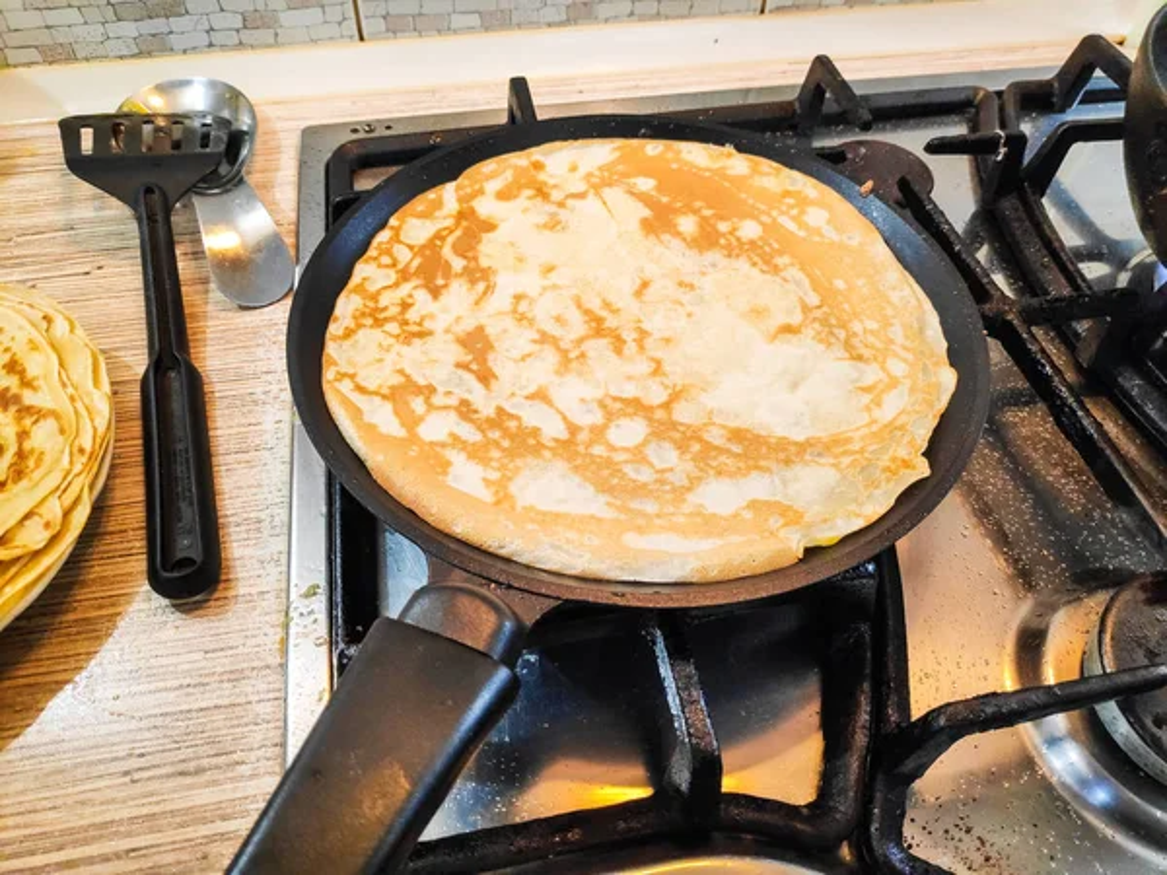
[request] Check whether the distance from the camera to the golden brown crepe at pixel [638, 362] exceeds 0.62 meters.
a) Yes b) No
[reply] b
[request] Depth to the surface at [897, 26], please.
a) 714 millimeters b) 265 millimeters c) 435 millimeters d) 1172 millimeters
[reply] a
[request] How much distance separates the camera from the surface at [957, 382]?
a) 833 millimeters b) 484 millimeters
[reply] b
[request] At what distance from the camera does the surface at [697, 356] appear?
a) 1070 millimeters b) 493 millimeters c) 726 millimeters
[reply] b
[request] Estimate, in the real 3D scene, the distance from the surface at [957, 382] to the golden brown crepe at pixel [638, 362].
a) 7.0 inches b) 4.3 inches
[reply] b
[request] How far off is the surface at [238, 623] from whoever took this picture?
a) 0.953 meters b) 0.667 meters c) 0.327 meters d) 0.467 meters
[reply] d
